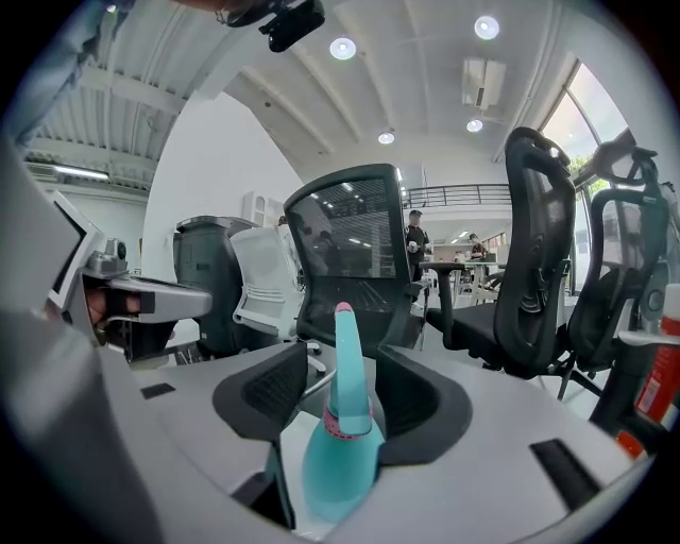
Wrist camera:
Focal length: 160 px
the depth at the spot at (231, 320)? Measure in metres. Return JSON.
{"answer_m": 0.898}
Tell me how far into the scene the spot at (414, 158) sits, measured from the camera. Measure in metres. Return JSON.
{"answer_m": 4.537}
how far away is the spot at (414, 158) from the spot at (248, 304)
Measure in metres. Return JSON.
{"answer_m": 6.168}
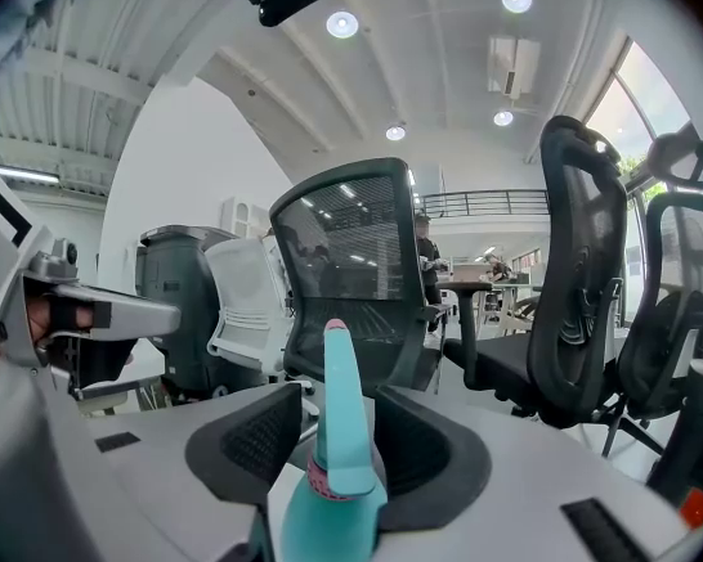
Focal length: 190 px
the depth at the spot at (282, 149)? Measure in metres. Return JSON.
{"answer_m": 5.780}
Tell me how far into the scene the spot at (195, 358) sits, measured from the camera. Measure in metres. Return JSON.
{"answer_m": 0.804}
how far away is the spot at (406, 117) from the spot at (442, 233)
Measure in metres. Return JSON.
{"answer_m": 3.458}
